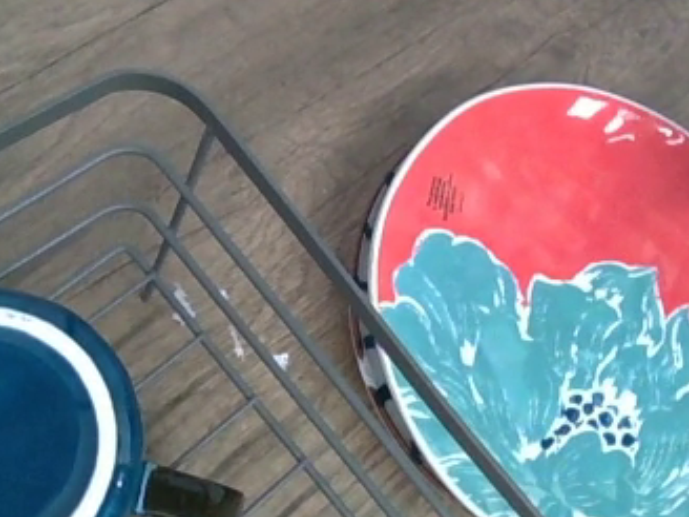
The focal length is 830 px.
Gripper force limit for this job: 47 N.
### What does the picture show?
A grey wire rack with an upturned dark blue mug sits beside a stack of plates, the top one red with a teal flower, on a wood-look surface.

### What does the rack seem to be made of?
It seems to be made of grey coated metal wire.

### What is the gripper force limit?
47 N

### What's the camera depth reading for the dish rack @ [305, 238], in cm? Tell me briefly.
The depth is 23.7 centimeters.

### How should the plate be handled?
Grip it gently by the rim and set it down softly, since it could chip or break.

